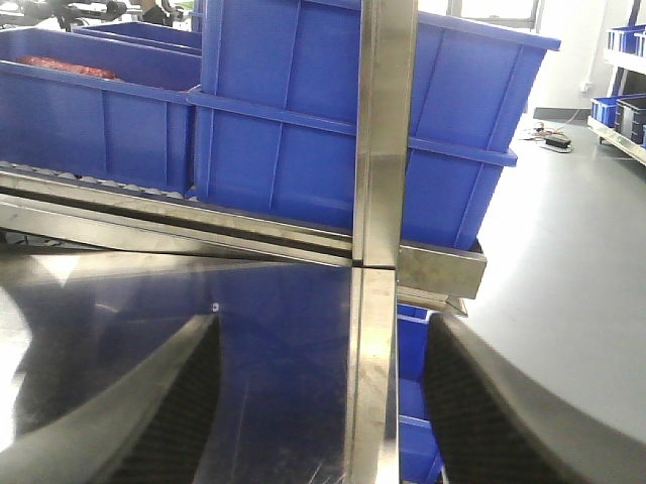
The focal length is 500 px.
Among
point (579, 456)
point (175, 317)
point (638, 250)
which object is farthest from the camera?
point (638, 250)

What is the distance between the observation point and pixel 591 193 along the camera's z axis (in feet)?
10.45

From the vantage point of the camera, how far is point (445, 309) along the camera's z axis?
0.82 meters

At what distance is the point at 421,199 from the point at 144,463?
720mm

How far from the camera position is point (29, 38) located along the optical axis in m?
1.08

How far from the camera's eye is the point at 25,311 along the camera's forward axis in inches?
22.96

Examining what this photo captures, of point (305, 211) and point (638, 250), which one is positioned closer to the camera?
point (305, 211)

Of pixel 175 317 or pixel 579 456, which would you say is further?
pixel 175 317

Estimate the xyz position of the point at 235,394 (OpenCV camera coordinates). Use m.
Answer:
(-0.081, 0.160, 0.472)

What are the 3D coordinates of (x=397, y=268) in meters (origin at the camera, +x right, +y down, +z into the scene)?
(0.107, 0.062, 0.712)

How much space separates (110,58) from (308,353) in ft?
2.84

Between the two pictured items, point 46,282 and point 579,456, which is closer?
point 579,456

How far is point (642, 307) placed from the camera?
2.07 metres

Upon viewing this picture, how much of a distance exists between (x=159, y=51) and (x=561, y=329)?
1.66 meters

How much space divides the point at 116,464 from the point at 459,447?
0.213ft

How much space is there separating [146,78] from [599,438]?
3.825ft

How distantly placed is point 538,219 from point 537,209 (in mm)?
146

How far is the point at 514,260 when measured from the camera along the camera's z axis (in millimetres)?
2354

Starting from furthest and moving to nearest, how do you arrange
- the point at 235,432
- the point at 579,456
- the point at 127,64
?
the point at 127,64, the point at 235,432, the point at 579,456

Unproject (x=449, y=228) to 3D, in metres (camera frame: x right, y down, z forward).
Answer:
(0.200, 0.005, 0.782)

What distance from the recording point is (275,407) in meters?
0.46

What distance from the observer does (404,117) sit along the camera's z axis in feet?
2.01

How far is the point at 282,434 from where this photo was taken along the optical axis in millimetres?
431
